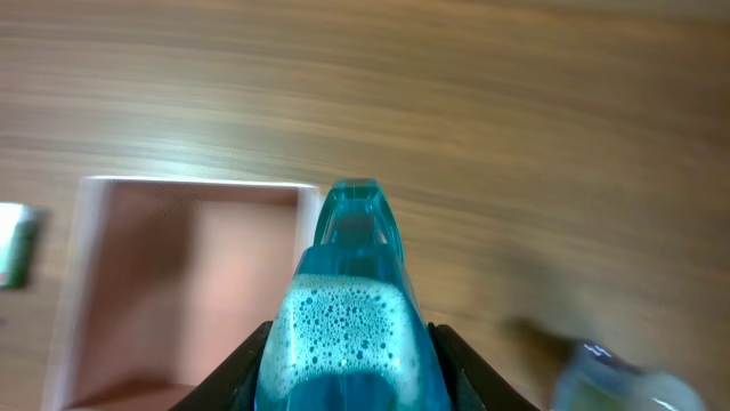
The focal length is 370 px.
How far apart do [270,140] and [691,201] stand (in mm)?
423

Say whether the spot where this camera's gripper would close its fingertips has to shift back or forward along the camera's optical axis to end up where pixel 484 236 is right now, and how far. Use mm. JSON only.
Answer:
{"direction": "forward", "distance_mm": 268}

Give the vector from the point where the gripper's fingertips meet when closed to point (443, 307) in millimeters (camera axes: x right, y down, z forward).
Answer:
(78, 64, 259)

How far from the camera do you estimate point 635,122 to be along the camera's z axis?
36.9cm

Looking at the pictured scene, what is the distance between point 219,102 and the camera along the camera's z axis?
0.42 m

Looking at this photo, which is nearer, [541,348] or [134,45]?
[541,348]

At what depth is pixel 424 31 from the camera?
0.41 m

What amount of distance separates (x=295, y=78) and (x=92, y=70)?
0.828 feet

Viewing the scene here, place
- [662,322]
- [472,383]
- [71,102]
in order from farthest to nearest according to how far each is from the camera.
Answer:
[71,102] > [662,322] > [472,383]

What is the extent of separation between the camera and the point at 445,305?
35.4 cm

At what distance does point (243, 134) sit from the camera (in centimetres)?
40.7

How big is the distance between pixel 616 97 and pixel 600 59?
0.146 feet

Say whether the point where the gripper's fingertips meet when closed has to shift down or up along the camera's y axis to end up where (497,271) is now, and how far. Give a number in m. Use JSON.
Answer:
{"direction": "down", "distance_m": 0.029}

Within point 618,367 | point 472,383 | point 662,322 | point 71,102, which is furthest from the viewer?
point 71,102

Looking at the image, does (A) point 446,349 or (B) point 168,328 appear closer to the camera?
(A) point 446,349

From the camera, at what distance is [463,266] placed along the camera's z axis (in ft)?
1.18

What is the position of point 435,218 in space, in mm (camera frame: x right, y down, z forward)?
(74, 14, 370)

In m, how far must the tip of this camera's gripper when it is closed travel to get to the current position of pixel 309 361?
0.03

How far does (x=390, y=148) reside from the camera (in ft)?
1.27

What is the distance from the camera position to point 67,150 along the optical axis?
424mm

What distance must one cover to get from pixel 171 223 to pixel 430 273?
277 millimetres

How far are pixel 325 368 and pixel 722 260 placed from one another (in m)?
0.43

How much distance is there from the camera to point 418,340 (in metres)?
0.07

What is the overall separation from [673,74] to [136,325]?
0.61 metres

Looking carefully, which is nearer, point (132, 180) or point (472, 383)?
point (472, 383)

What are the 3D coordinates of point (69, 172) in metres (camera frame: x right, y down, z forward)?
(-0.334, -0.036, 0.418)

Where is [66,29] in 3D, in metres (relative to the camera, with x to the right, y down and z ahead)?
(-0.367, -0.218, 0.456)
